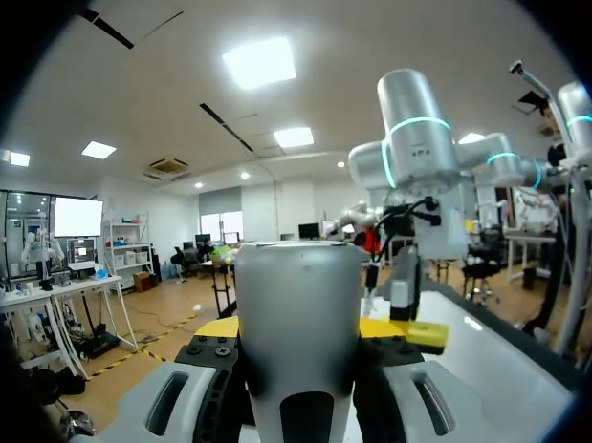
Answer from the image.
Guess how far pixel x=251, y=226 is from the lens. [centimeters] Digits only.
530
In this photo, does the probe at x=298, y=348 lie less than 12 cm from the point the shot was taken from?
yes
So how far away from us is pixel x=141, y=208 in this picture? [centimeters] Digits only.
387
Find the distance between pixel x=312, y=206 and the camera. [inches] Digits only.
199
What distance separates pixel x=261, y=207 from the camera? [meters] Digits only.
5.27
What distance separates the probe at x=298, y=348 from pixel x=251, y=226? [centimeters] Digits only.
537
